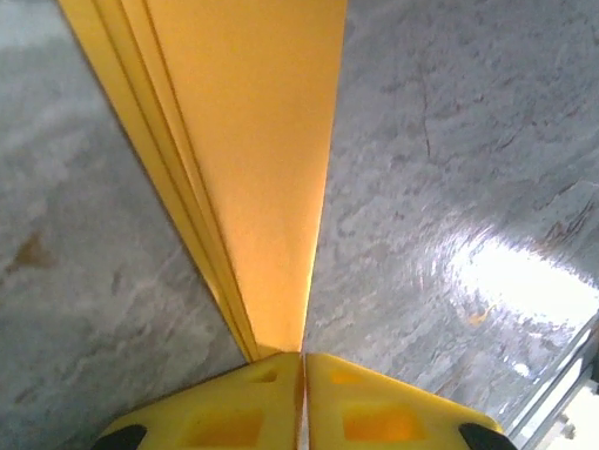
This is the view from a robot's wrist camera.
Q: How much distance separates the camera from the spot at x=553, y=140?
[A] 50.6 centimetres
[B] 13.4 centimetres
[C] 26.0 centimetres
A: [B] 13.4 centimetres
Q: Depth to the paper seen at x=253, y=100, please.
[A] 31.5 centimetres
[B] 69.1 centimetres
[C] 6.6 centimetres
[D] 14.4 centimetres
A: [C] 6.6 centimetres
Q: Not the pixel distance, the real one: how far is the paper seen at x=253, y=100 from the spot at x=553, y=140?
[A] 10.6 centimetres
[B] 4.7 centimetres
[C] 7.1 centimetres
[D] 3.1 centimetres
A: [A] 10.6 centimetres
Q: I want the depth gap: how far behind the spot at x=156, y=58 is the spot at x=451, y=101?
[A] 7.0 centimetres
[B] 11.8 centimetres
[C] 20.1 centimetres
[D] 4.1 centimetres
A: [D] 4.1 centimetres
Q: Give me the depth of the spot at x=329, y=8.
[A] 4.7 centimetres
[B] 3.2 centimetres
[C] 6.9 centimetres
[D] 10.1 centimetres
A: [C] 6.9 centimetres
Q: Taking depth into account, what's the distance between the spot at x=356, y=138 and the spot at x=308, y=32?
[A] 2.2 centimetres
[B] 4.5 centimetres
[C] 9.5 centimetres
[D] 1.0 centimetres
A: [A] 2.2 centimetres
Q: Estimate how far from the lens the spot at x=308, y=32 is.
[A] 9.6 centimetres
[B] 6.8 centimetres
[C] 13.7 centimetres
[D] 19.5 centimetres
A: [B] 6.8 centimetres
